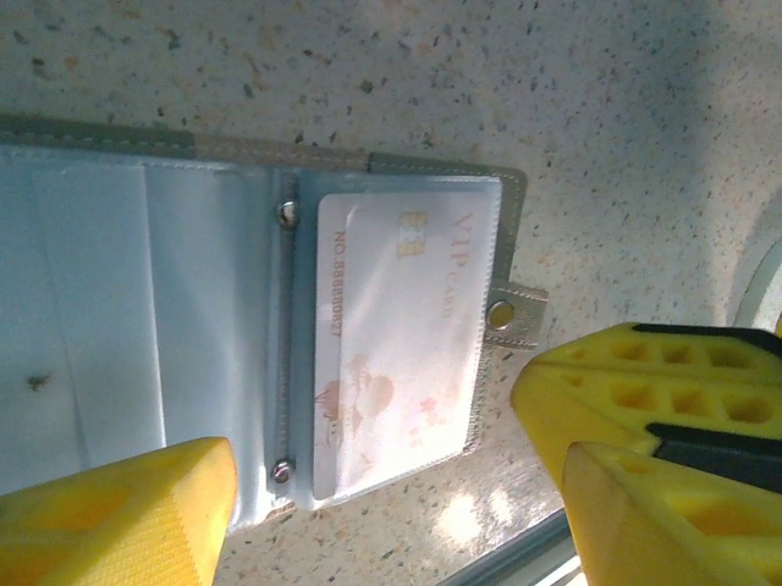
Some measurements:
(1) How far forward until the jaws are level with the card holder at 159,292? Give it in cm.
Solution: 1.9cm
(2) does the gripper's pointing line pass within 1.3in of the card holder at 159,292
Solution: no
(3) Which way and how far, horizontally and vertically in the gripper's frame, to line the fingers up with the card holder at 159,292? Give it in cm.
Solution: left by 5.0cm / up by 2.8cm
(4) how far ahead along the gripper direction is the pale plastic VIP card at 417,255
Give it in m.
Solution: 0.051m
